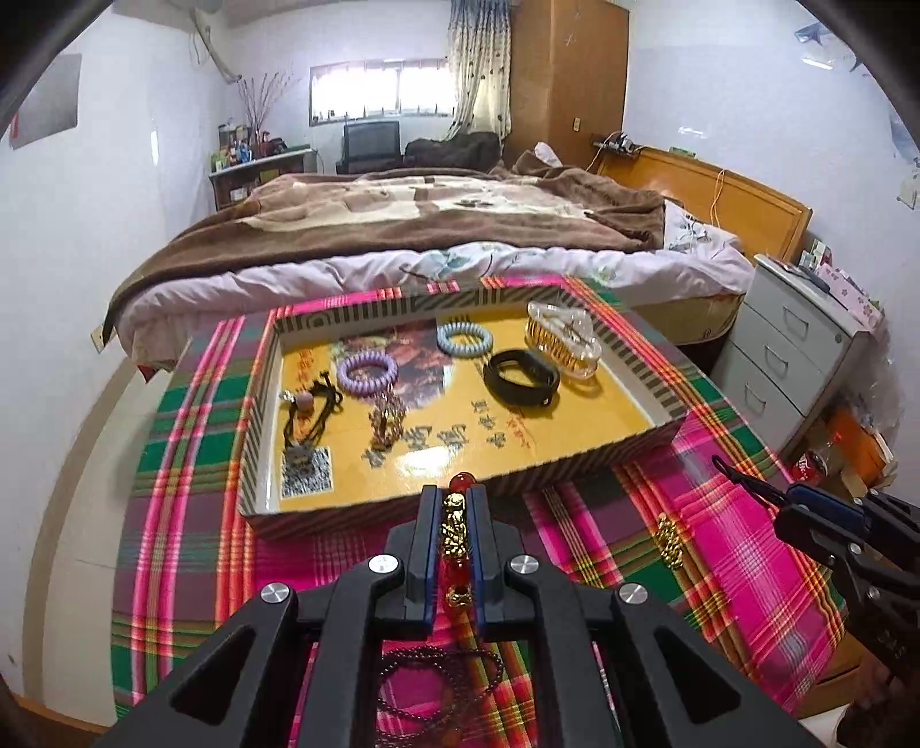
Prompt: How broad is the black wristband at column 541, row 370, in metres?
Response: 0.064 m

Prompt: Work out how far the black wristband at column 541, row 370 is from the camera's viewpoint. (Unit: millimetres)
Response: 300 mm

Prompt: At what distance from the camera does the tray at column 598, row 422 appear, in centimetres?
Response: 27.8 cm

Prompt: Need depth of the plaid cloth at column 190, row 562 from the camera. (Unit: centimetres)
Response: 16.8 cm

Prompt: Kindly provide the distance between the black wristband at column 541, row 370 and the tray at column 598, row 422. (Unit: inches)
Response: 2.6 in

